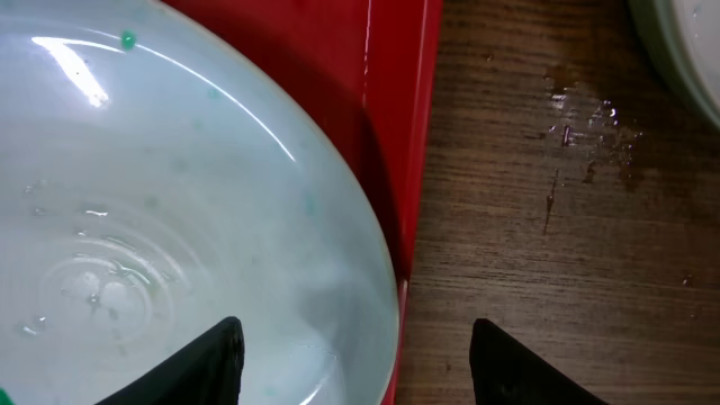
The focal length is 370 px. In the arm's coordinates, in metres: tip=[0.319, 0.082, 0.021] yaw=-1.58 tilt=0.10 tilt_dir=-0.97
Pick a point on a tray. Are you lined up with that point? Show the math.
Tray: pixel (345, 51)
Going straight down, the gripper lands at: (351, 294)
Error right in the picture ~ -0.001 m
Error up in the picture ~ 0.069 m
Picture right, in the arm's axes = (cos(yaw), sin(yaw)) = (cos(-1.58), sin(-1.58)) = (-0.009, -1.000)
Picture up, in the arm's axes = (-sin(yaw), cos(yaw)) = (1.000, -0.009)
Move = error right * picture right + error up * picture up = -0.001 * (-0.009, -1.000) + 0.069 * (1.000, -0.009) = (0.069, 0.000) m
Target = tip + move = (0.319, 0.082) + (0.069, 0.000) = (0.388, 0.082) m
Length of the move = sqrt(0.069**2 + 0.000**2) = 0.069 m
Lined up (within 0.02 m)? 0.069 >= 0.02, so no
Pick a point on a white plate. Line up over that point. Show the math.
White plate: pixel (188, 218)
Going straight down, the gripper lands at: (351, 294)
Error right in the picture ~ -0.048 m
Error up in the picture ~ 0.022 m
Picture right, in the arm's axes = (cos(yaw), sin(yaw)) = (cos(-1.58), sin(-1.58)) = (-0.009, -1.000)
Picture up, in the arm's axes = (-sin(yaw), cos(yaw)) = (1.000, -0.009)
Move = error right * picture right + error up * picture up = -0.048 * (-0.009, -1.000) + 0.022 * (1.000, -0.009) = (0.022, 0.048) m
Target = tip + move = (0.319, 0.082) + (0.022, 0.048) = (0.341, 0.130) m
Length of the move = sqrt(0.022**2 + 0.048**2) = 0.053 m
Lined up before moving (within 0.02 m)? 0.053 >= 0.02, so no
